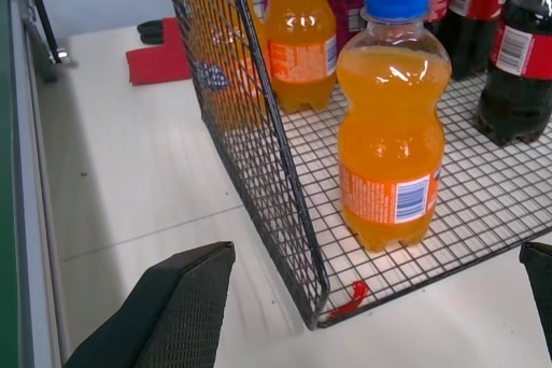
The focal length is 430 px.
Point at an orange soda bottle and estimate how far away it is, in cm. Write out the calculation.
Location: (299, 22)
Opposite edges: (268, 37), (334, 32)
Apparent size = sqrt((334 - 268)^2 + (37 - 32)^2) = 66 px
True size ≈ 5.6 cm
Depth = focal length * true size / apparent size = 430 * 5.6 / 66 = 36.5 cm
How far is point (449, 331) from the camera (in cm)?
24.3
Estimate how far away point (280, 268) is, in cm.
26.8
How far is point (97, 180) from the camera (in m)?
0.343
